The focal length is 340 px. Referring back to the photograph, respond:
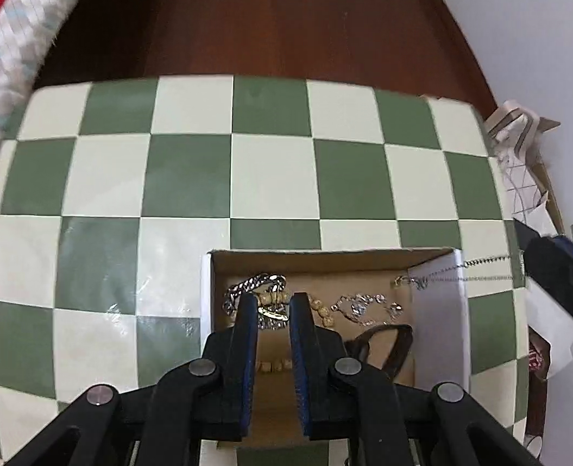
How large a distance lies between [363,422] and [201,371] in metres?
0.040

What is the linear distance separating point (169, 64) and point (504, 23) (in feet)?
3.516

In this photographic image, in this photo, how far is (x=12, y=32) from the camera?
26.3 centimetres

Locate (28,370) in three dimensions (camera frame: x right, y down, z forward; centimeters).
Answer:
(-21.0, 11.8, 19.7)

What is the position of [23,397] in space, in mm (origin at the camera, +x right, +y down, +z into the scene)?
(-218, 143, 189)

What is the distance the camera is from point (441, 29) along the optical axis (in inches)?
42.20

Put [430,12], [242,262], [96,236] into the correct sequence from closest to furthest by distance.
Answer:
1. [242,262]
2. [96,236]
3. [430,12]

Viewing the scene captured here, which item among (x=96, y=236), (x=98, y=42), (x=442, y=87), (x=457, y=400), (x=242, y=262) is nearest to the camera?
(x=457, y=400)

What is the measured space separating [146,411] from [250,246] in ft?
0.649

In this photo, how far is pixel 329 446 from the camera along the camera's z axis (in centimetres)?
23.1

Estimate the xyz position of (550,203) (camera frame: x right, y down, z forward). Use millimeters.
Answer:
(702, -64, 677)

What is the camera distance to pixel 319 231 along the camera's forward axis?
10.85 inches

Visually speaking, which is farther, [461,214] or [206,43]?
[206,43]

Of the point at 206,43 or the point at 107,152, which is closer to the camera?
the point at 107,152

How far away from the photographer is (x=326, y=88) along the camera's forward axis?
317 millimetres

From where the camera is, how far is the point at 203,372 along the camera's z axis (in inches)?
2.96

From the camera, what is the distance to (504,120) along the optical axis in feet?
1.890

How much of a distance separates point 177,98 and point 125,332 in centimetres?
21.3

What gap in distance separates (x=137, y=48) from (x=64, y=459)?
3.302ft

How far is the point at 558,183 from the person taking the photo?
2.212ft

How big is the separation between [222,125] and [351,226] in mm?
144

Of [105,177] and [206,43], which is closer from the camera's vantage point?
[105,177]

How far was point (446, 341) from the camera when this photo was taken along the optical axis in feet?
0.727
